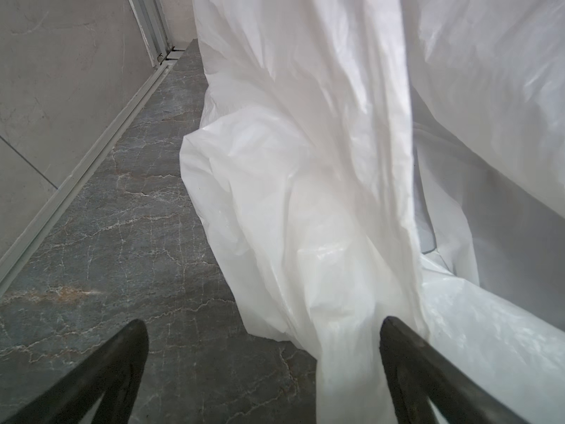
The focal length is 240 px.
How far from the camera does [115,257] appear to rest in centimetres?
17.0

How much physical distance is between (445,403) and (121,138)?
1.021 feet

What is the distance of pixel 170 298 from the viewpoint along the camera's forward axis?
0.154m

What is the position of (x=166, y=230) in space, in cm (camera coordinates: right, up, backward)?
(-9.3, -1.3, -18.2)

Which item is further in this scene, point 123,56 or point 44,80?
point 123,56

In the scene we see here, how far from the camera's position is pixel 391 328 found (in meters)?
0.092

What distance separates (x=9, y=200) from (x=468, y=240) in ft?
1.346

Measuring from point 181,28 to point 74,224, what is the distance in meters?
0.336

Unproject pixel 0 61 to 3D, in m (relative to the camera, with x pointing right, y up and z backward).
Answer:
(-0.273, 0.136, -0.202)

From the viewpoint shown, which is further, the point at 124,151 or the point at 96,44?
the point at 96,44

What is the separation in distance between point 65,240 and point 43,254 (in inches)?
0.64

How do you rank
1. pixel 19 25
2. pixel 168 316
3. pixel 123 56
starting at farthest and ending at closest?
1. pixel 123 56
2. pixel 19 25
3. pixel 168 316

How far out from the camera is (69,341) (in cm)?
13.9

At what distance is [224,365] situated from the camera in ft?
0.441

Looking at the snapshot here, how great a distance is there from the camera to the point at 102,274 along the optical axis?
162mm

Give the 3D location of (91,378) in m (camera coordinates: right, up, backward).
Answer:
(-0.053, -0.043, -0.062)

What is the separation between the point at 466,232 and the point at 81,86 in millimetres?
437

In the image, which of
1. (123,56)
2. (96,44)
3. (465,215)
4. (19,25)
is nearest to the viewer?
(465,215)

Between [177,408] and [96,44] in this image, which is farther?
[96,44]

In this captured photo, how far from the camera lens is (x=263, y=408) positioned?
0.410 feet

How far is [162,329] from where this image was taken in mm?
143

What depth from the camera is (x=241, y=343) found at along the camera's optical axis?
140mm
